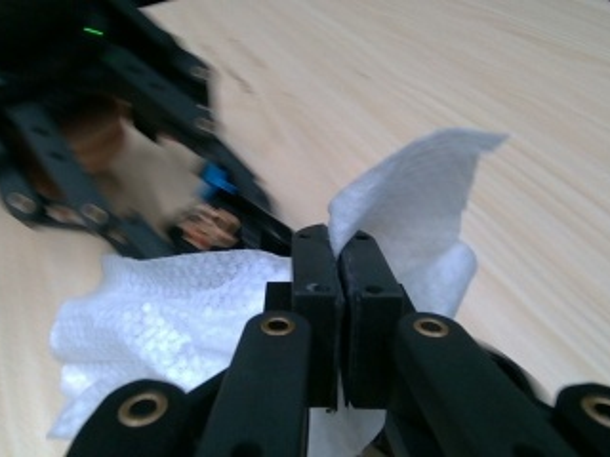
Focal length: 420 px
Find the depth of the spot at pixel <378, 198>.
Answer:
0.101 m
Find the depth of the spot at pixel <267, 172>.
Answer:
0.243 m
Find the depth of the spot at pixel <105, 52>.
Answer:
0.150 m
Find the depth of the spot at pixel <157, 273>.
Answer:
0.137 m
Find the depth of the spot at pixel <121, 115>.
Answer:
0.189 m
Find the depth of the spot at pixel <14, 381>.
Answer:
0.164 m
